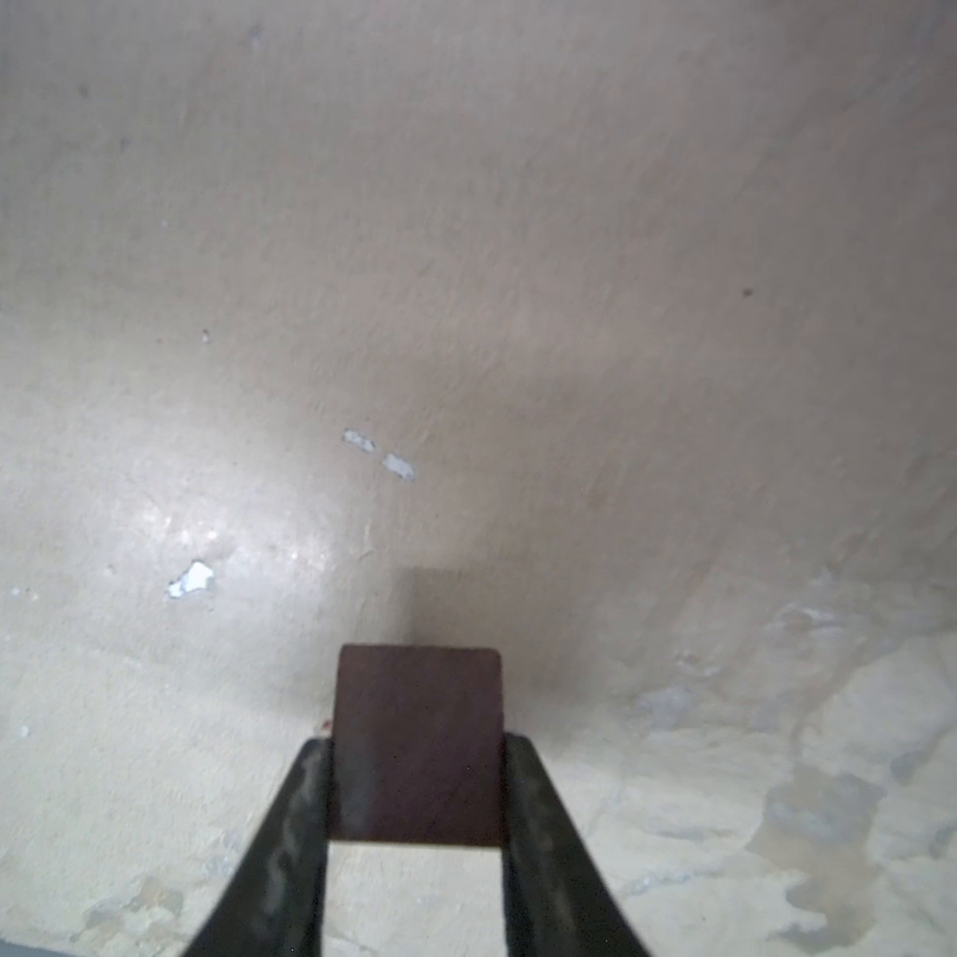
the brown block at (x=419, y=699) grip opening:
0.029 meters.
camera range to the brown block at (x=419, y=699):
0.095 meters.
